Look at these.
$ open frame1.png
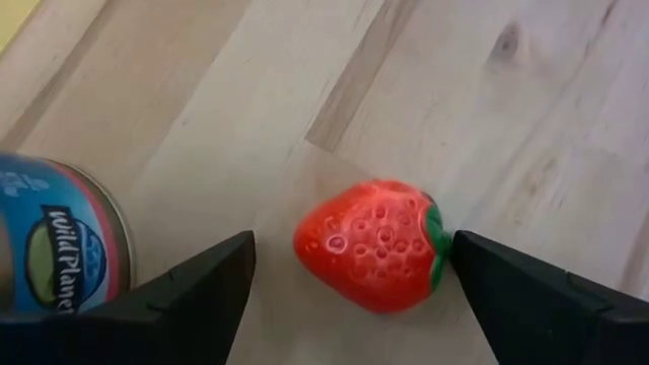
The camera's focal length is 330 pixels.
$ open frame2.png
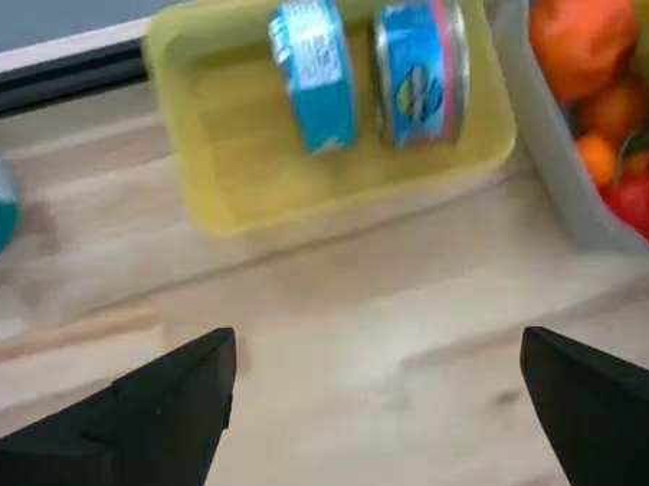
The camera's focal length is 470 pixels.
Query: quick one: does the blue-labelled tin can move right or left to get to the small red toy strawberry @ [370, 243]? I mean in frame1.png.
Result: right
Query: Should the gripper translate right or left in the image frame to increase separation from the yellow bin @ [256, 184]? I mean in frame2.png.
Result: right
